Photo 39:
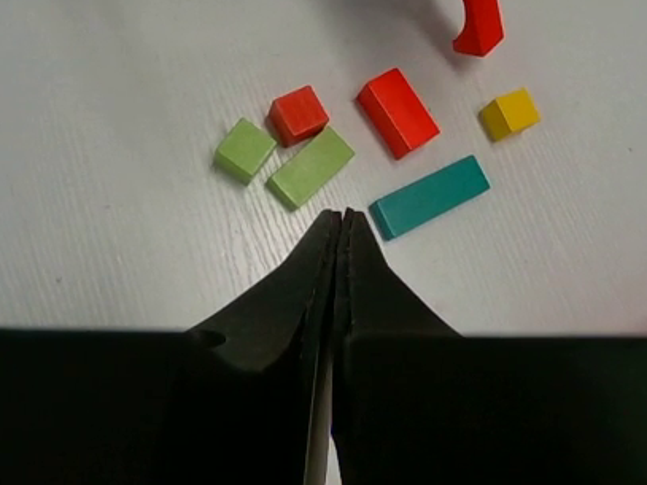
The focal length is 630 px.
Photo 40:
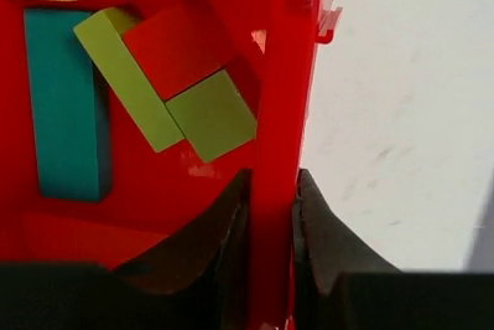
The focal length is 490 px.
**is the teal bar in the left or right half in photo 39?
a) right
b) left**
a

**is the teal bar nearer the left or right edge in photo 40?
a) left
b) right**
a

